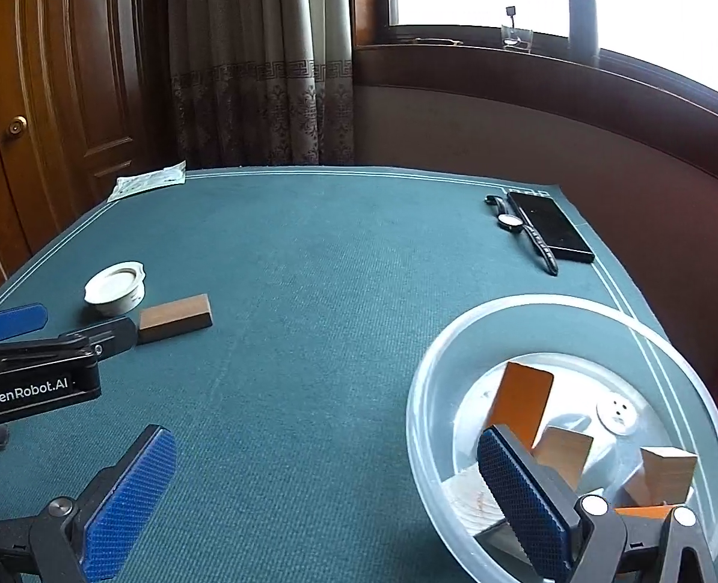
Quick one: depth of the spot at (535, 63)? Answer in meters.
It's roughly 0.563 meters from the lens.
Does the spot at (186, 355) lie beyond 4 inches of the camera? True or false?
True
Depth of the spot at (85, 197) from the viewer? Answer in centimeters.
I'd estimate 97.1 centimeters.
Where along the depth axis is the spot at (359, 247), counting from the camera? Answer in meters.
Roughly 0.368 meters from the viewpoint.
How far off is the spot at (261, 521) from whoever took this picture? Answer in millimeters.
It's about 154 millimeters away.
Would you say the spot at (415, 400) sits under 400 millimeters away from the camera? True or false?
True
